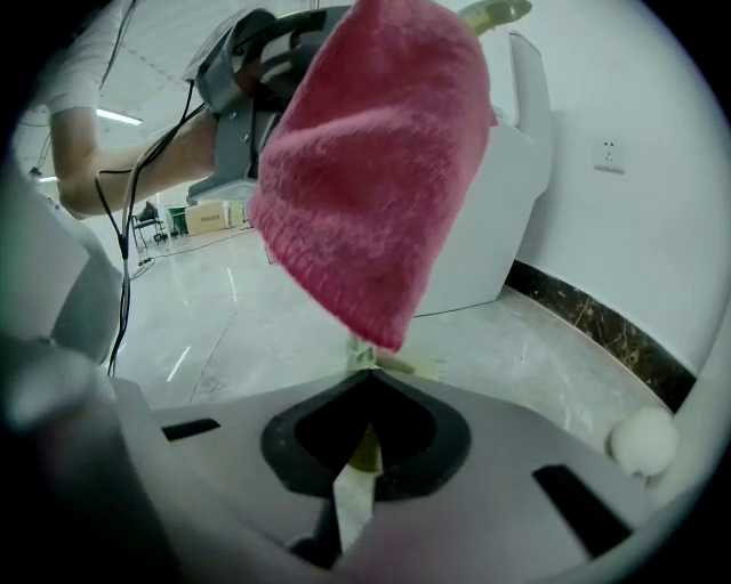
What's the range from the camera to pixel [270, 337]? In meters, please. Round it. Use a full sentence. Pixel [270, 337] sits 0.29 m from the camera.
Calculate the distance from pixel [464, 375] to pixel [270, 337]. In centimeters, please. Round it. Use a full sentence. The actual distance between pixel [464, 375] and pixel [270, 337] is close to 34 cm.
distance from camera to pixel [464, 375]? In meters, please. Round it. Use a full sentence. Seen from the camera, pixel [464, 375] lies at a depth of 0.23 m.
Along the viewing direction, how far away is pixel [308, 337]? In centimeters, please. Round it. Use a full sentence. In this image, the depth of pixel [308, 337] is roughly 30 cm.
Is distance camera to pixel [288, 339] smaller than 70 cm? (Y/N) Y
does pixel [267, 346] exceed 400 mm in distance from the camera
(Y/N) N
